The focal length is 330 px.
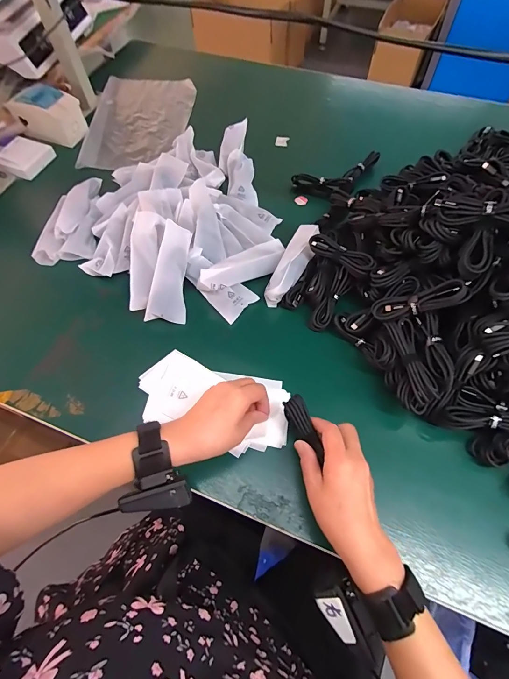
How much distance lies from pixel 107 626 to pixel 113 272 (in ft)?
1.50

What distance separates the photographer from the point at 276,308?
1.735 feet

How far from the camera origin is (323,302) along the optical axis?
499 mm

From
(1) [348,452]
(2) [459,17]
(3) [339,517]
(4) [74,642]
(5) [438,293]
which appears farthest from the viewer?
(2) [459,17]

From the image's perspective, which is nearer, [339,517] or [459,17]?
[339,517]

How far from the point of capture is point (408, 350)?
412 millimetres

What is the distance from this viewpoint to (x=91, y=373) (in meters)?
0.51

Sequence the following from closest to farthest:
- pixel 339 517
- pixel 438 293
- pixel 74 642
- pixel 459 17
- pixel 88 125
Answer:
pixel 74 642
pixel 339 517
pixel 438 293
pixel 88 125
pixel 459 17

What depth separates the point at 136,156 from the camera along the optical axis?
0.71 m

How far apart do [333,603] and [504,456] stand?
0.847 ft

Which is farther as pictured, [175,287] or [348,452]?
[175,287]

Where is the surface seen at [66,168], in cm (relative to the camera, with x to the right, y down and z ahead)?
(-40.2, -36.4, 71.1)

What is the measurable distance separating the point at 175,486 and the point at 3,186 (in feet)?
2.30

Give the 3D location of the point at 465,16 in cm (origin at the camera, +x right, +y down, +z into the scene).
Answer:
(96.3, -147.5, 152.1)

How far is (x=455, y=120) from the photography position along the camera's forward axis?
0.74 m

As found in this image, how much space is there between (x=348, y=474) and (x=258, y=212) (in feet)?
1.51

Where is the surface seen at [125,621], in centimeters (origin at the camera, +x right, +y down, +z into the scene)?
(-8.8, 19.3, 22.8)

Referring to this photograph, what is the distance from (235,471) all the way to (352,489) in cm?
15.0

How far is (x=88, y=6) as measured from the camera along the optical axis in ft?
2.61

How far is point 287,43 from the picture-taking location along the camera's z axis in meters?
2.05

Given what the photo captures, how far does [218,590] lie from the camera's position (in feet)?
1.23

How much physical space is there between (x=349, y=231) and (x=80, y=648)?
578mm

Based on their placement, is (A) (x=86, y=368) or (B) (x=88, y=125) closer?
(A) (x=86, y=368)
